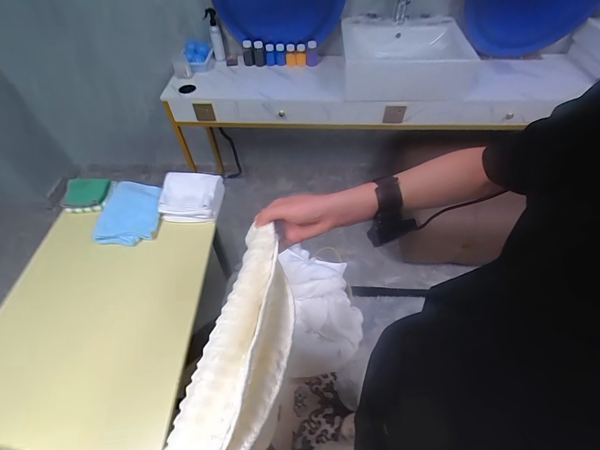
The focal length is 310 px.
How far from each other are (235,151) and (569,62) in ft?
5.859

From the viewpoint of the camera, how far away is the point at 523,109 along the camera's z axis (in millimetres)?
1354

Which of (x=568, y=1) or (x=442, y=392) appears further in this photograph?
(x=568, y=1)

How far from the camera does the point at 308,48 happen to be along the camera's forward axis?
4.757 ft

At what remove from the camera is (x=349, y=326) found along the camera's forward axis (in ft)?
3.362

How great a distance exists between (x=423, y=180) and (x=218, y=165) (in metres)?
1.997

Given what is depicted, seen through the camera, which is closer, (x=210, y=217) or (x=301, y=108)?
(x=210, y=217)

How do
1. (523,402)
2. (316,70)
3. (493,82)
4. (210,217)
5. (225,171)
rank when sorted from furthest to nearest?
1. (225,171)
2. (316,70)
3. (493,82)
4. (210,217)
5. (523,402)

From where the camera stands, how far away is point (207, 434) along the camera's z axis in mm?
322

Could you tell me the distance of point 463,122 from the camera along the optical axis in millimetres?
1356

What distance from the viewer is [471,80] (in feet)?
4.282

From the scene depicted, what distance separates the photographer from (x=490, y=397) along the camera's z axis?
1.061 ft

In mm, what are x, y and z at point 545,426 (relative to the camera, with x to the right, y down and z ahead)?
(234, 192, 291)

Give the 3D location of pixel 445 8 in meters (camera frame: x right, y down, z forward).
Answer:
(0.616, -0.914, 1.291)

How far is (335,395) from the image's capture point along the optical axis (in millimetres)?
1312

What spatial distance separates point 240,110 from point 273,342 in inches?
47.61

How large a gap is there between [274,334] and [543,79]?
1632 mm

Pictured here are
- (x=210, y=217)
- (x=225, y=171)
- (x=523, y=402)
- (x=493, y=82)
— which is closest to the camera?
(x=523, y=402)

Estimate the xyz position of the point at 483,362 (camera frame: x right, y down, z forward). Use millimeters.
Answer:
(204, 152, 340)

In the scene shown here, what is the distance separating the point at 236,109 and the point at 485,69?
1099 mm

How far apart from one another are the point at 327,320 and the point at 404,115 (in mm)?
952

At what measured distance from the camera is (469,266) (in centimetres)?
161.6

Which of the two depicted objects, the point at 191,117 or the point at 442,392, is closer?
the point at 442,392
